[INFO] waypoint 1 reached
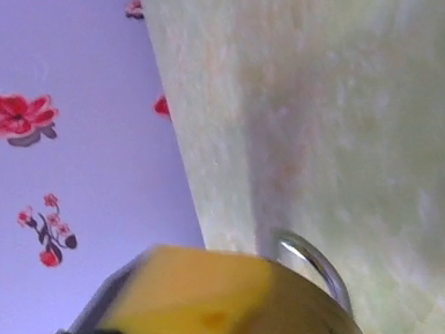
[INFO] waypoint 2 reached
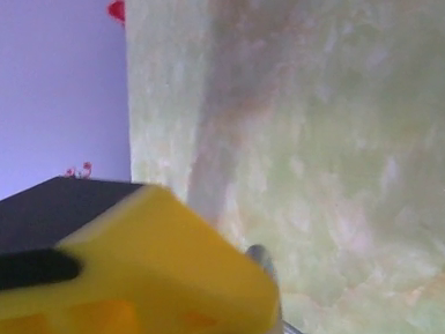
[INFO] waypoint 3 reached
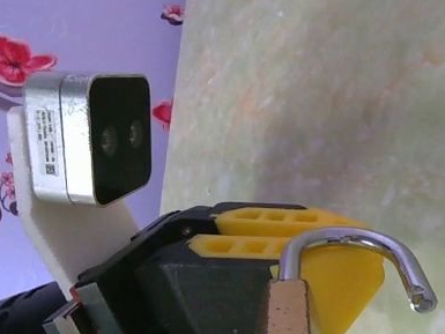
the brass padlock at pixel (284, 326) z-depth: 8.2cm.
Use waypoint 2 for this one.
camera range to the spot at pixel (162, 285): 7.4cm.
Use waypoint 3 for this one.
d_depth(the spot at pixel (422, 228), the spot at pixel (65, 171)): 9.8cm.
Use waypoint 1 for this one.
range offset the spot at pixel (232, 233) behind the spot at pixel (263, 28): 21.0cm.
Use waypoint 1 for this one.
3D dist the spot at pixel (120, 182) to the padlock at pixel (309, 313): 70.9cm.
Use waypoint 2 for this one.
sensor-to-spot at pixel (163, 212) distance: 9.2cm.
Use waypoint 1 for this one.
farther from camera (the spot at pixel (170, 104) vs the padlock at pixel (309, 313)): The spot at pixel (170, 104).
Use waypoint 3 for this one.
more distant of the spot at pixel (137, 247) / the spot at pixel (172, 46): The spot at pixel (172, 46).
